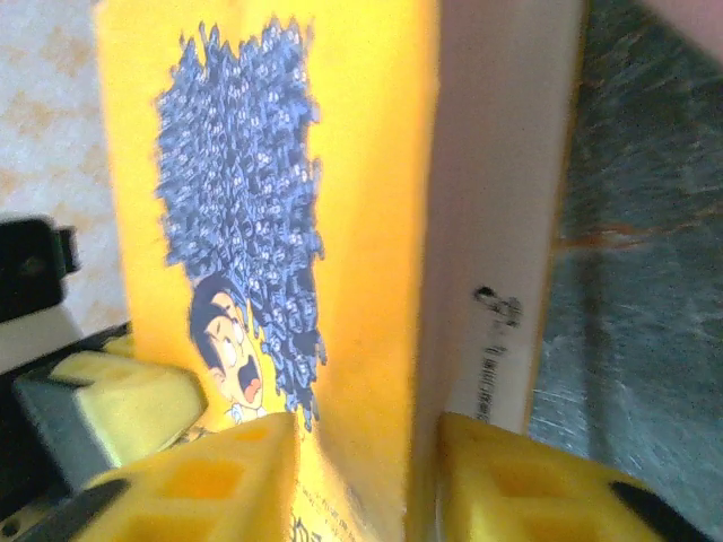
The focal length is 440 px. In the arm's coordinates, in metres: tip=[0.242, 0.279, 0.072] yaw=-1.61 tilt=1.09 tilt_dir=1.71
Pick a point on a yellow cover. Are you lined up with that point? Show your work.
Yellow cover: at (262, 316)
Where the gripper would land if lowered straight down: (367, 433)
Offset right in the picture ≈ -0.038 m
Offset up in the picture ≈ 0.008 m
Picture right, in the arm's axes = (cos(yaw), sin(yaw)) = (cos(-1.61), sin(-1.61)) = (-0.039, -0.999)
Picture up, in the arm's axes = (-sin(yaw), cos(yaw)) = (0.999, -0.039)
Move = offset right × picture right + offset up × picture up = -0.038 × (-0.039, -0.999) + 0.008 × (0.999, -0.039) = (0.009, 0.038) m
New position = tip + move = (0.242, 0.279) + (0.009, 0.038) = (0.251, 0.317) m
Distance to move = √(0.009² + 0.038²) = 0.039 m
Lined up (within 0.02 m)? 0.039 ≥ 0.02, so no
